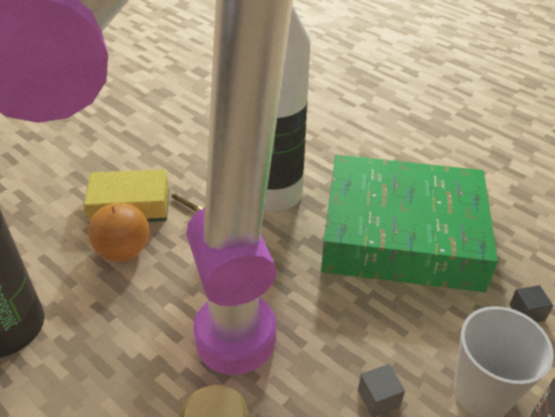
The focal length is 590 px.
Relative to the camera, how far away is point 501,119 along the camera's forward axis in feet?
3.207

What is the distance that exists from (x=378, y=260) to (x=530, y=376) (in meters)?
0.208

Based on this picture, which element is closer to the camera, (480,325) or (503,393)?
(503,393)

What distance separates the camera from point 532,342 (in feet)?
1.894

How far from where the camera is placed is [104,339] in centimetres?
66.5

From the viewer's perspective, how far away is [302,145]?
0.763 meters

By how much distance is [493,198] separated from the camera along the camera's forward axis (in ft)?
2.748

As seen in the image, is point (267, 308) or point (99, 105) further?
point (99, 105)

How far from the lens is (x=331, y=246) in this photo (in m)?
0.700

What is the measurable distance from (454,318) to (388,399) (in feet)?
0.510

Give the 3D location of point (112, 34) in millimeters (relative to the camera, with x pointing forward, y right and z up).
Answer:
(1168, -322, 339)

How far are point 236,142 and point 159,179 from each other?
0.377 metres

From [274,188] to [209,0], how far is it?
667 millimetres

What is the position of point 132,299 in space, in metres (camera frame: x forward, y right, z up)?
(0.705, -0.171, -0.107)

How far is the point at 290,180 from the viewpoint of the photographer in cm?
78.4

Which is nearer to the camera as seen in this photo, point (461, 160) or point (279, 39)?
point (279, 39)

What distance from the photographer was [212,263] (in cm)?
52.2

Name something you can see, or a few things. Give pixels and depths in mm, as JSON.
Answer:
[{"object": "box", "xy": [409, 223], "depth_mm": 718}, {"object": "block", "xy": [532, 302], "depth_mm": 667}, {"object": "cup", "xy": [501, 355], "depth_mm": 615}]
